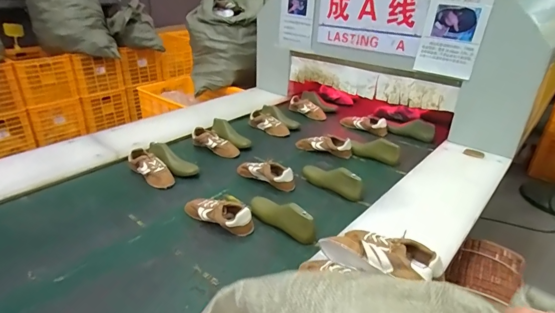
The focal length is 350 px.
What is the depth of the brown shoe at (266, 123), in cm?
164.9
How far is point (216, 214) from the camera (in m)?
0.983
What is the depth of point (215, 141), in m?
1.376
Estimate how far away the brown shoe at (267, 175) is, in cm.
123.3
